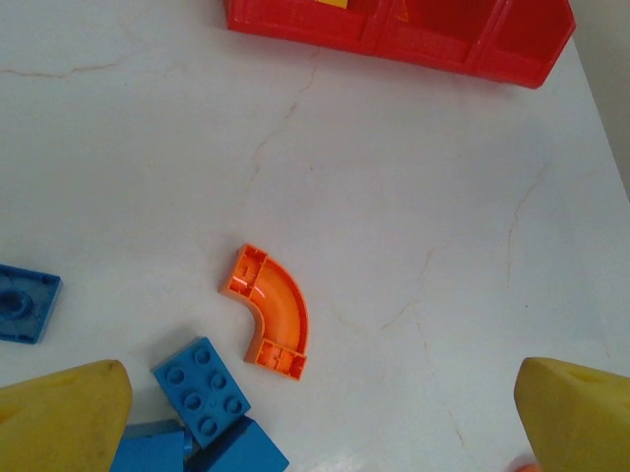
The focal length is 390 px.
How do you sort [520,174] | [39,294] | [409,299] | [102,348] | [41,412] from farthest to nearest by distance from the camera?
[520,174]
[409,299]
[102,348]
[39,294]
[41,412]

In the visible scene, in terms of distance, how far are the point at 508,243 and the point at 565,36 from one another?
0.228 metres

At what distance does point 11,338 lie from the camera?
170mm

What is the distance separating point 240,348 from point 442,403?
0.563ft

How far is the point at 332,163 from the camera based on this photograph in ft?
0.995

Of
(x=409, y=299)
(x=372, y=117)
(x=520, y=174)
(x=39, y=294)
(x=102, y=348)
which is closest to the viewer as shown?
(x=39, y=294)

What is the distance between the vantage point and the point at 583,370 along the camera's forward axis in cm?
8.2

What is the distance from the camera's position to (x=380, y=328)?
0.290 metres

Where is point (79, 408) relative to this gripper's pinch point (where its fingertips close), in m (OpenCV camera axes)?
(-0.049, 0.000, -0.016)

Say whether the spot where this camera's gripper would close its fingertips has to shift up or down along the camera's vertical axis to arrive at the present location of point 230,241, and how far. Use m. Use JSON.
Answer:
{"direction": "up", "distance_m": 0.031}

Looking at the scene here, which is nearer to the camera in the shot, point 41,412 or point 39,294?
point 41,412

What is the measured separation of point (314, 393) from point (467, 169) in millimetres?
261

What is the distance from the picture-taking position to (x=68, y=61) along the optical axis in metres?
0.226

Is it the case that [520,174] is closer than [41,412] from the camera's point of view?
No

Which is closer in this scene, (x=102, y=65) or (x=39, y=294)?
(x=39, y=294)

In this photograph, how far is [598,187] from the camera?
0.510 m

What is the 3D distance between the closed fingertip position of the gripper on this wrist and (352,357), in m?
0.188

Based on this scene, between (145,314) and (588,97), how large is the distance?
0.646 m

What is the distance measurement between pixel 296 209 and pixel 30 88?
0.172 m

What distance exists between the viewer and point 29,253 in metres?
0.196

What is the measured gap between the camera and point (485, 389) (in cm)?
32.8

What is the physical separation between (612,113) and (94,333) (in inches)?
29.64

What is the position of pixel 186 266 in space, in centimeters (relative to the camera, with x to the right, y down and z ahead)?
(-7.8, 1.9, 23.3)

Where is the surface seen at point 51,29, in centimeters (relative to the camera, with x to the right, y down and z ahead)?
(-15.5, -12.1, 22.6)

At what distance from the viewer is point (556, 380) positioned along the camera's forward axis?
0.078 m

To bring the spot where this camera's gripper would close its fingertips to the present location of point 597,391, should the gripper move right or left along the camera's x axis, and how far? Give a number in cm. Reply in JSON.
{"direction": "right", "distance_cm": 5.0}

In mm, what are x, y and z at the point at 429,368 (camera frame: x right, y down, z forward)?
(90, 105, 304)
